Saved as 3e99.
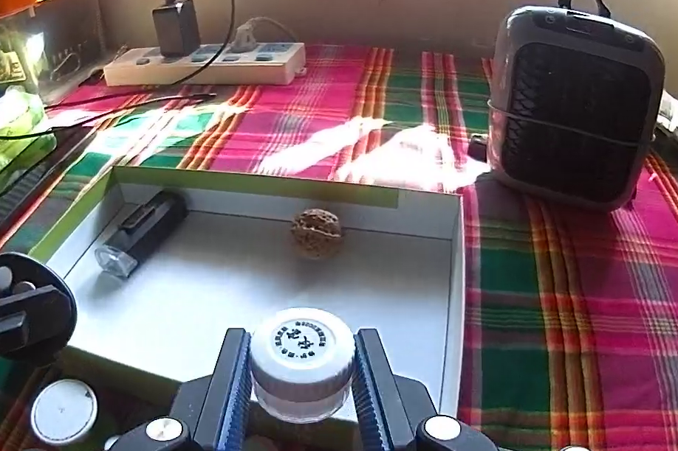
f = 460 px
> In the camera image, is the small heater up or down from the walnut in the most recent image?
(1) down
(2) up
(2)
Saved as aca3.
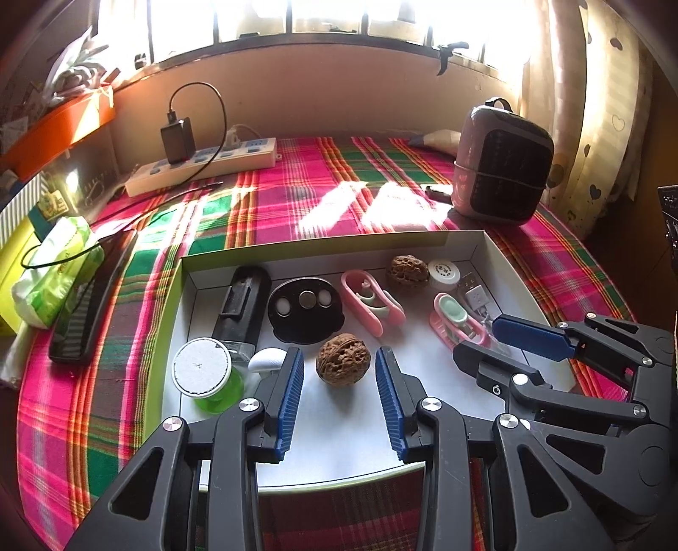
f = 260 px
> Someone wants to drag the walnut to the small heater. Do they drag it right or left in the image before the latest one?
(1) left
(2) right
(2)
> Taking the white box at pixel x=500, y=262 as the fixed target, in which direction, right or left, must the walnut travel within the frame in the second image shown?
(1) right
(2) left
(1)
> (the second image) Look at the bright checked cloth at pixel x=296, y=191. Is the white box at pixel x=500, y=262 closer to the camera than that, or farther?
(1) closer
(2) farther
(1)
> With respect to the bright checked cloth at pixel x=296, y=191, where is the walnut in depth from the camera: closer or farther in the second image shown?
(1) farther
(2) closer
(2)
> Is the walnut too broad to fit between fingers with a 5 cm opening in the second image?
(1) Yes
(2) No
(2)
